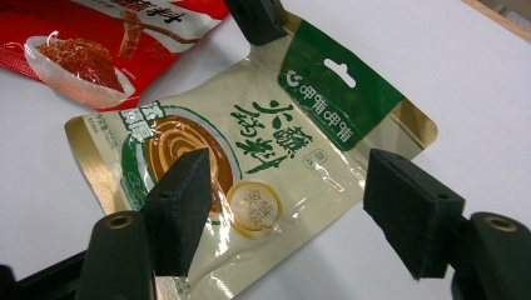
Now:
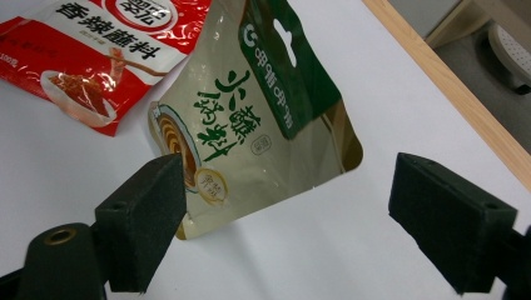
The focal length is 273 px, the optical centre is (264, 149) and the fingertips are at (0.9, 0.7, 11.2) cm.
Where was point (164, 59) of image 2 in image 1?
[193, 24]
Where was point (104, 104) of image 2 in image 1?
[117, 75]
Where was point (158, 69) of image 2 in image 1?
[187, 35]
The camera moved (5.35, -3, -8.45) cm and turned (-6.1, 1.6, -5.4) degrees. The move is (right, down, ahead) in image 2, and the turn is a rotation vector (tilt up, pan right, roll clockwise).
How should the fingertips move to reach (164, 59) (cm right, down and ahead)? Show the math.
Match in image 1: (193, 24)
Lens distortion: small
With the camera's turn undone = (193, 24) rotated by (6.1, -1.6, 5.4) degrees = (195, -21)
Shift in y = -21 - 59 = -80 px
Pixels from centre = -21 - 149 = -170 px
Depth = (focal length · move down - pixels from centre · move ahead) / shift = (273 · (-3) - (-170) · (-8.45)) / (-80) = (-819 - 1436.5) / (-80) = -2255.5 / (-80) = 28.2 cm
Right of the camera = (x - centre x) · depth / focal length = (164 - 264) · 28.2 / 273 = -10.3 cm
Down from the camera = (y - centre y) · depth / focal length = (59 - 149) · 28.2 / 273 = -9.3 cm
Offset = (right, down, depth) - fingertips = (-10.3, -9.3, 28.2) - (0.9, 0.7, 11.2) = (-11.2, -10.0, 17.0) cm
Between the fingers? no
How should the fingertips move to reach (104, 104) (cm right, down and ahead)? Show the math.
Match in image 1: (117, 75)
Lens distortion: small
With the camera's turn undone = (117, 75) rotated by (6.1, -1.6, 5.4) degrees = (111, 26)
Shift in y = 26 - 104 = -78 px
Pixels from centre = 26 - 149 = -123 px
Depth = (focal length · move down - pixels from centre · move ahead) / shift = (273 · (-3) - (-123) · (-8.45)) / (-78) = (-819 - 1039.35) / (-78) = -1858.35 / (-78) = 23.8 cm
Right of the camera ≈ -14.1 cm
Down from the camera ≈ -4.0 cm
Offset = (right, down, depth) - fingertips = (-14.1, -4.0, 23.8) - (0.9, 0.7, 11.2) = (-15.0, -4.7, 12.6) cm
Between the fingers? no
